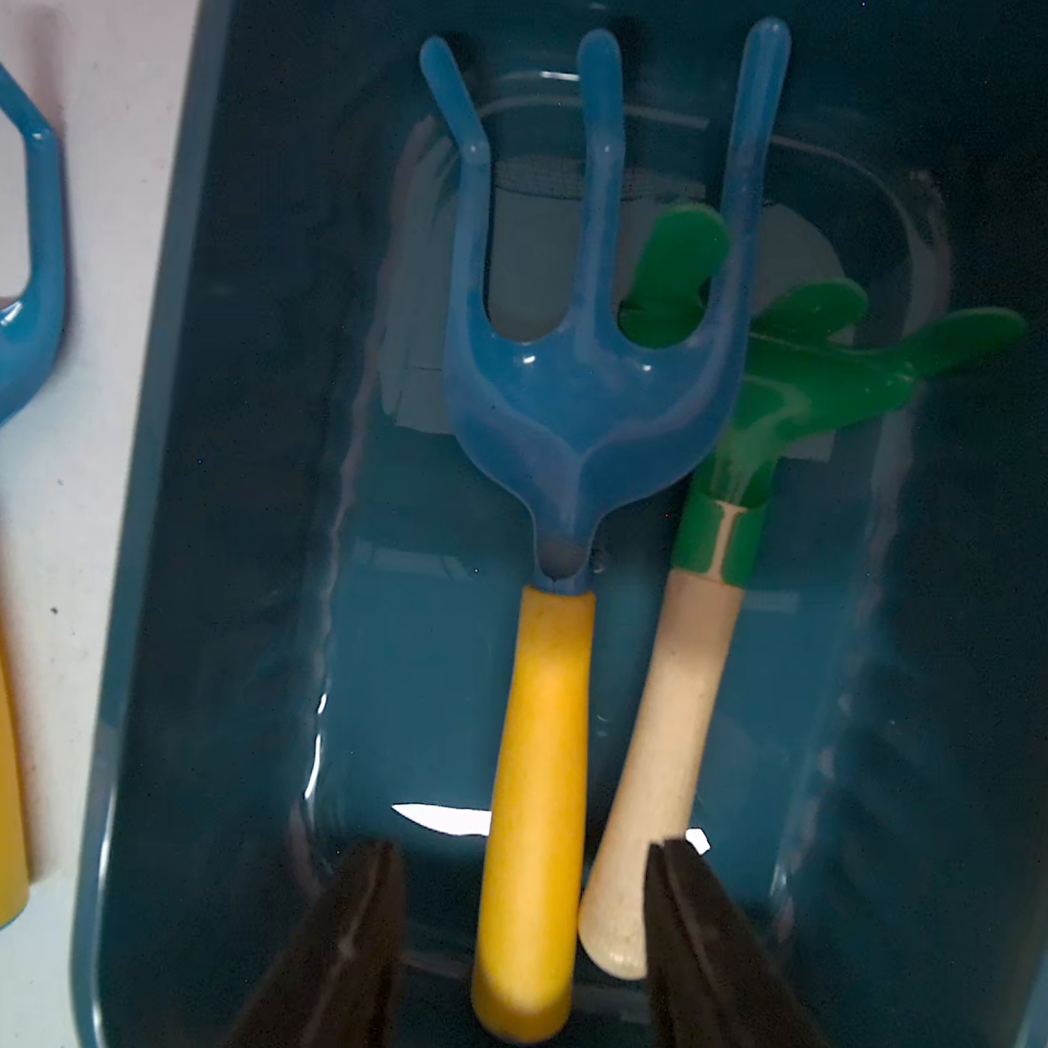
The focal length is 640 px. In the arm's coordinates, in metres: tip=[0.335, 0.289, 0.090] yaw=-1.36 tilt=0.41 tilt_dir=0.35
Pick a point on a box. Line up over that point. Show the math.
Box: pixel (205, 535)
Going straight down, the gripper lands at: (556, 737)
Gap right in the picture ~ -0.070 m
Gap up in the picture ~ 0.045 m
Picture right, in the arm's axes = (cos(yaw), sin(yaw)) = (cos(-1.36), sin(-1.36)) = (0.209, -0.978)
Picture up, in the arm's axes = (-sin(yaw), cos(yaw)) = (0.978, 0.209)
Move = gap right * picture right + gap up * picture up = -0.070 * (0.209, -0.978) + 0.045 * (0.978, 0.209) = (0.029, 0.078) m
Target = tip + move = (0.335, 0.289) + (0.029, 0.078) = (0.364, 0.367) m
Length of the move = sqrt(0.029**2 + 0.078**2) = 0.083 m
Lined up before the move (within 0.02 m)? 0.083 >= 0.02, so no
